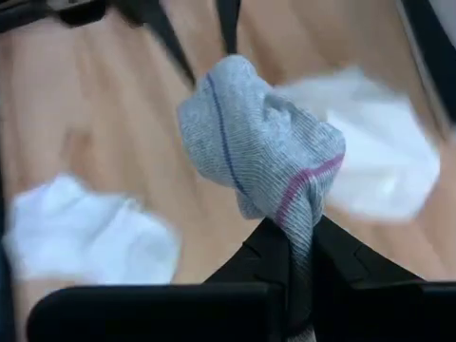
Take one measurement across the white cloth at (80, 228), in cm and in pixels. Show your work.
Physical span ≈ 16.3 cm
Edge pixels: (11, 224), (178, 235)
Apparent span = √((178 − 11)² + (235 − 224)²) = 167 px
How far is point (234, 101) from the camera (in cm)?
10.9
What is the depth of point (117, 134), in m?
0.323
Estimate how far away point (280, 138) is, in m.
0.100
